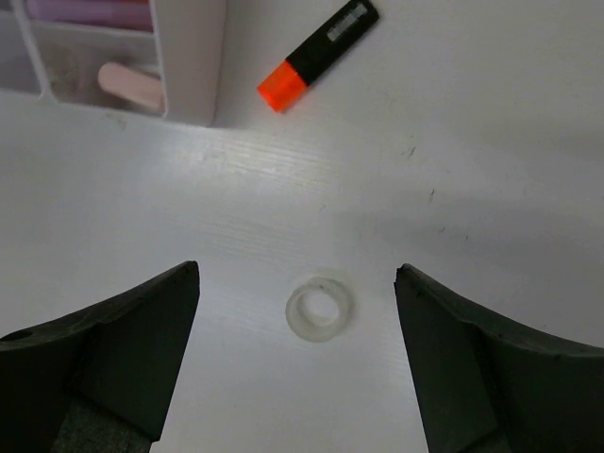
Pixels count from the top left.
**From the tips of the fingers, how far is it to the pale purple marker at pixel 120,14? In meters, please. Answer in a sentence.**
Measured at the fingertips, my distance to the pale purple marker at pixel 120,14 is 0.217 m.

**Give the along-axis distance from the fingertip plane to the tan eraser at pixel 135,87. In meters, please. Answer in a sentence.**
Ignoring sideways offset, the tan eraser at pixel 135,87 is ahead of the fingertips along the gripper's pointing direction by 0.178 m.

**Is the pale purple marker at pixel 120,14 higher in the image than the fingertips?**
Yes.

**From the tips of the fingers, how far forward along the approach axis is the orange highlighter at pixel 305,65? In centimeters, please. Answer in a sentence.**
Moving straight along its axis, the tool tip reaches the level of the orange highlighter at pixel 305,65 after 18.9 cm.

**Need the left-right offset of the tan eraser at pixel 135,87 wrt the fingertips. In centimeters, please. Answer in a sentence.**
The lateral shift required before the jaws line up with the tan eraser at pixel 135,87 is 12.9 cm left.

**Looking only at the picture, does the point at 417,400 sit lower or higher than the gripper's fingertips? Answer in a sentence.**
The point at 417,400 is lower in the picture.

